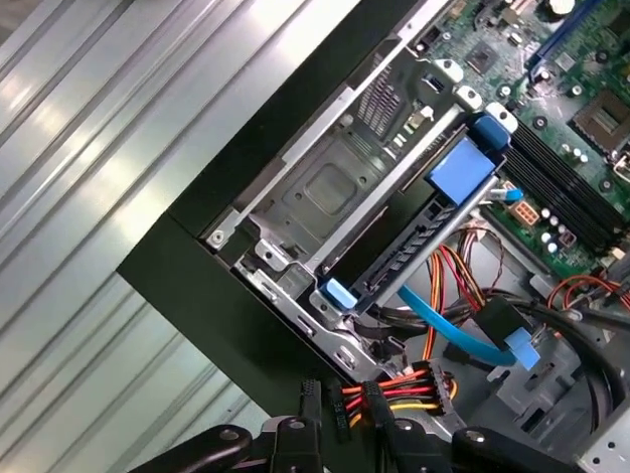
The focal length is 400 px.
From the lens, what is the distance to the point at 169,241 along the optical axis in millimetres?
174

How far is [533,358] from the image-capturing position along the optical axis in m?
0.15

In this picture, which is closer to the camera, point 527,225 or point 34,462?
point 527,225

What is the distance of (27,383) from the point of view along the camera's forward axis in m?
0.35

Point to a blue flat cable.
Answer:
(447, 330)

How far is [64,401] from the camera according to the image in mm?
349

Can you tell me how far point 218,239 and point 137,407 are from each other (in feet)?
0.83

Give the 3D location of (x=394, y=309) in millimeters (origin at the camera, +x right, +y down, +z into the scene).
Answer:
(54, 50, 274)

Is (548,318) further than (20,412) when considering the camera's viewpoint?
No

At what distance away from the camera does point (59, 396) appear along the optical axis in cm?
35.0

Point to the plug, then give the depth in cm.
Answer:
(339, 399), 16.3 cm

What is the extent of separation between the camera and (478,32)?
32.8 cm

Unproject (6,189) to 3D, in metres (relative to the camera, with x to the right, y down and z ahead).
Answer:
(-0.276, -0.042, 0.352)

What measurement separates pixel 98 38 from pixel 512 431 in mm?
463

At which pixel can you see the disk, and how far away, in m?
[395,253], 0.193 m

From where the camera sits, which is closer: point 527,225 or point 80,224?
point 527,225

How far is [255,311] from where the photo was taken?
0.17 meters

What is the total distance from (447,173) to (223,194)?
104 millimetres

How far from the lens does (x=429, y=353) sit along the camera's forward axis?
0.855 feet

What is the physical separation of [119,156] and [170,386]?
21.0 centimetres
